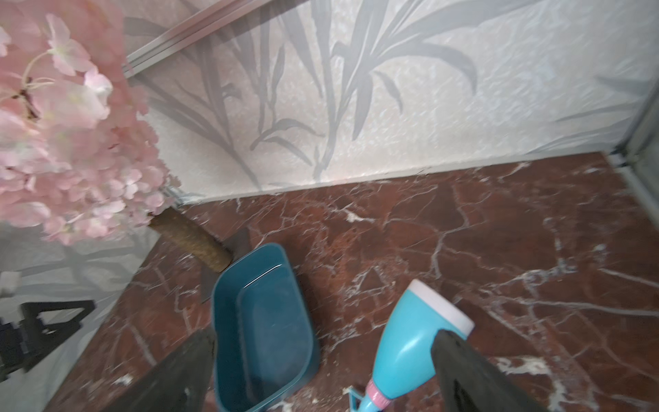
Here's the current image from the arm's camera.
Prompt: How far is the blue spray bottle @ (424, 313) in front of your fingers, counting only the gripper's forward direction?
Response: 134 millimeters.

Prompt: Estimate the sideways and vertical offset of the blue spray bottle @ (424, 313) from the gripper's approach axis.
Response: Right 122 millimeters, then down 143 millimeters.

